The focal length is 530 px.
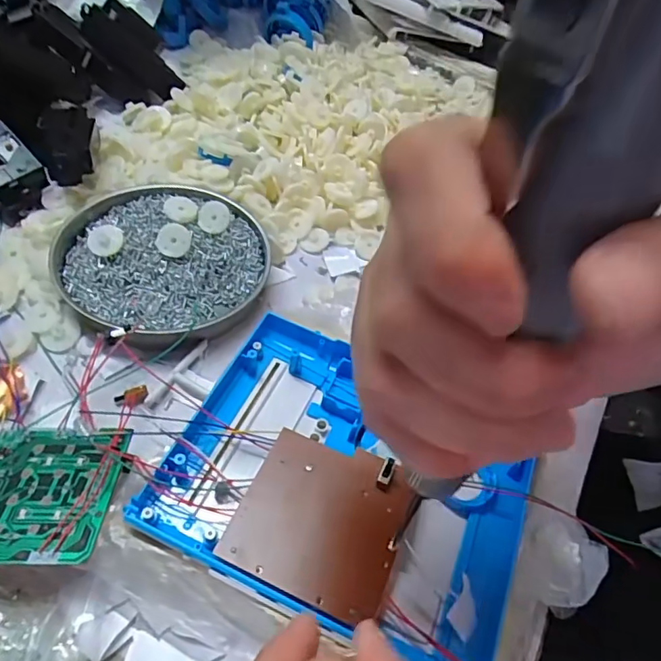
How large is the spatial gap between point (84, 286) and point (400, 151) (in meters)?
0.29

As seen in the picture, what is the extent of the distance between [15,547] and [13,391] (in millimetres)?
97

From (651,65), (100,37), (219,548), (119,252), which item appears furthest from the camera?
(100,37)

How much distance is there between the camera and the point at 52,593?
0.797 ft

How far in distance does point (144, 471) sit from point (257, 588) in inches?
2.75

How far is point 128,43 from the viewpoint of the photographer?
0.45 m

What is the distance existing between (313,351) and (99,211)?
0.20 meters

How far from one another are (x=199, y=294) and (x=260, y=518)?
17.2cm

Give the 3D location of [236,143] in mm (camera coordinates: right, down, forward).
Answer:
(-74, -147, 419)

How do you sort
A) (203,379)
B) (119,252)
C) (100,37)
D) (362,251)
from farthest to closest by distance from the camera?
(100,37), (362,251), (119,252), (203,379)

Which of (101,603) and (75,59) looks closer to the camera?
(101,603)

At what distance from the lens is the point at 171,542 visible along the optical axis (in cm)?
22.5

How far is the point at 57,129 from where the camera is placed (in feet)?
1.29

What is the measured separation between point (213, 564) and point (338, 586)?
53mm

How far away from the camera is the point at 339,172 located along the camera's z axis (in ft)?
1.39

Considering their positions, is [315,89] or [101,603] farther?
[315,89]

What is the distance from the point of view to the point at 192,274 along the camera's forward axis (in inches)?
14.42

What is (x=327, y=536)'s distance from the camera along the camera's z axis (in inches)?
9.35

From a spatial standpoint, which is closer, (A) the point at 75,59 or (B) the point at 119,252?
(B) the point at 119,252

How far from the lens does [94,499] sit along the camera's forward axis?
0.804ft

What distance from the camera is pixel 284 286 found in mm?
383

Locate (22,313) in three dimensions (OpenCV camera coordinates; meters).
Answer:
(-0.194, -0.010, 0.336)

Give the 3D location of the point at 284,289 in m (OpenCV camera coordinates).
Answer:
(-0.033, -0.029, 0.381)
